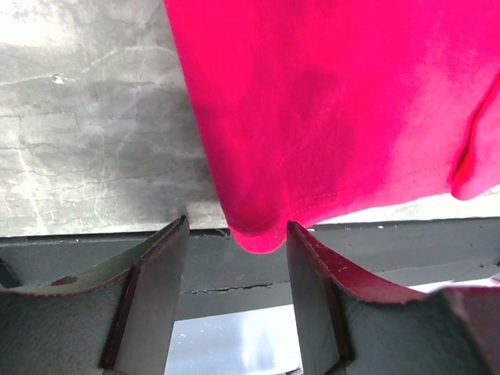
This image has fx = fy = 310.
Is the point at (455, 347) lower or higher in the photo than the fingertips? The point at (455, 347) is lower in the photo.
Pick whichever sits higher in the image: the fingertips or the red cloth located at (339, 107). The red cloth located at (339, 107) is higher in the image.
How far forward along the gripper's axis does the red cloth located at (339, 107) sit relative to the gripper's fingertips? 1.5 cm more.
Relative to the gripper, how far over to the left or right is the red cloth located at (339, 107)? 3.9 cm to the right to line up with the red cloth located at (339, 107).
